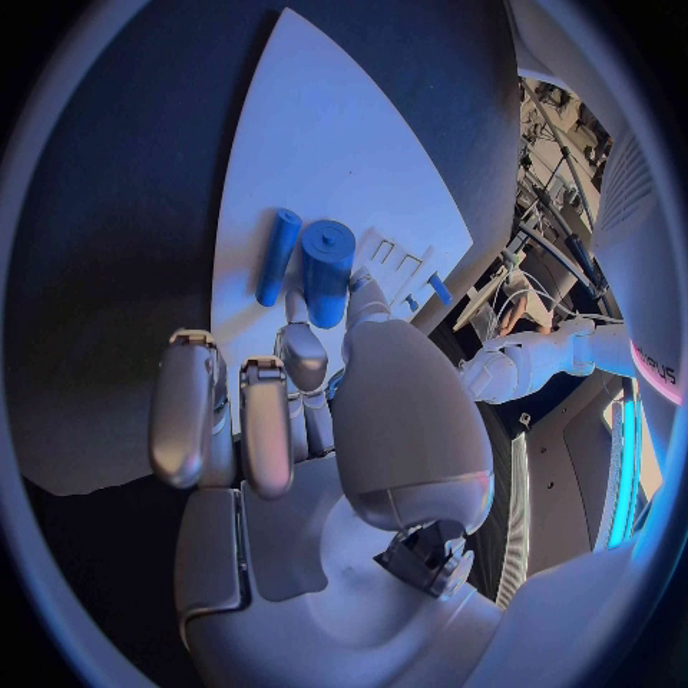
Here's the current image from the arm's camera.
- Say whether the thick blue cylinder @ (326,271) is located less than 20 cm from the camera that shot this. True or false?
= true
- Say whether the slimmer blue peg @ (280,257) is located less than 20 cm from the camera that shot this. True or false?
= true
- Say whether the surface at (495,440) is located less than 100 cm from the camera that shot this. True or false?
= false
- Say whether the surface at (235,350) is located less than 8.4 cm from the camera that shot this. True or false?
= false
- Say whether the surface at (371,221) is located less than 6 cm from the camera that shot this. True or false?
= false
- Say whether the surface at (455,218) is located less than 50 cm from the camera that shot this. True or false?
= true
